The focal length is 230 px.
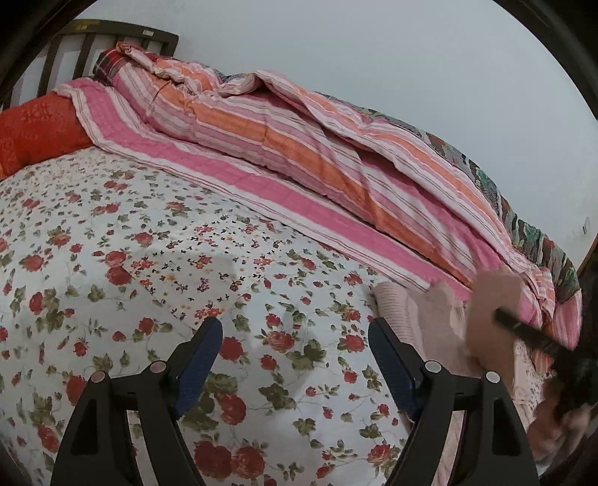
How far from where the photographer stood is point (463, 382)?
0.06m

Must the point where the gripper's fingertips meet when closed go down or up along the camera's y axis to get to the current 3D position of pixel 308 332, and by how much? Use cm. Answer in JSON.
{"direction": "down", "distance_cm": 2.8}

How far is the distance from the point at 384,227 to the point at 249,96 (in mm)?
357

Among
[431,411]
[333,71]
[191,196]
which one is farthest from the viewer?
[333,71]

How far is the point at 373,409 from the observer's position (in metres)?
0.15

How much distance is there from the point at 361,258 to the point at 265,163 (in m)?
0.23

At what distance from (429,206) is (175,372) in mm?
430

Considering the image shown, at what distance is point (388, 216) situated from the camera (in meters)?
0.37

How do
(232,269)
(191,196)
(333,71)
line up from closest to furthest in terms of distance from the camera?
(232,269) < (191,196) < (333,71)

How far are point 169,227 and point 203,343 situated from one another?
0.17m

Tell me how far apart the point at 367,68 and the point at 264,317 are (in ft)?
2.35

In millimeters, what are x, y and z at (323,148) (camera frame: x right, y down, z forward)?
(46, -183, 344)

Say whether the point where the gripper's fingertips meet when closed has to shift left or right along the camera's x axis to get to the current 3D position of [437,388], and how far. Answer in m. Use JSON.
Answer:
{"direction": "right", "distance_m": 0.047}

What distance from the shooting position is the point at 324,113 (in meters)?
0.33

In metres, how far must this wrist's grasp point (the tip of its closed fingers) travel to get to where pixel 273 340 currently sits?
0.05

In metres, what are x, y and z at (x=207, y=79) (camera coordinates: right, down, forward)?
(-0.196, -0.403, 0.368)

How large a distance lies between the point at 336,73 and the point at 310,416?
766 mm

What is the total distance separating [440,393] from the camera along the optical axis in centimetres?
5.4

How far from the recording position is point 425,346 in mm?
232

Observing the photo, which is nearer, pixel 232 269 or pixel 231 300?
pixel 231 300

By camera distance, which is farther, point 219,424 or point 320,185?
point 320,185

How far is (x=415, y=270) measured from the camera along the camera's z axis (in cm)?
37.4

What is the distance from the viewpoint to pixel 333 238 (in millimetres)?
340

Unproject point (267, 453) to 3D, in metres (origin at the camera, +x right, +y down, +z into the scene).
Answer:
(-0.017, 0.114, 0.099)

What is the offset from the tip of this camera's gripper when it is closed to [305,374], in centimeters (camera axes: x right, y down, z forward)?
(0.8, 5.1, 2.7)

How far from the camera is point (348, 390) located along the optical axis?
0.16m

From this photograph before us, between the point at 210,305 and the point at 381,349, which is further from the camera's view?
the point at 210,305
